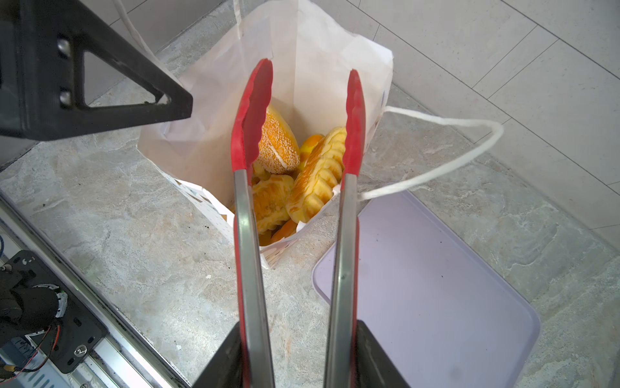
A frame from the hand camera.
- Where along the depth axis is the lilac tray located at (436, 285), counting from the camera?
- ~41.5 cm
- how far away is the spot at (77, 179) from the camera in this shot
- ~41.3 cm
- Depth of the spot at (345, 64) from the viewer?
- ~22.8 cm
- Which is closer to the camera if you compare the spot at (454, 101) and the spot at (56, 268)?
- The spot at (56, 268)
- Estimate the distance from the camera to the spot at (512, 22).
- ~35.7 cm
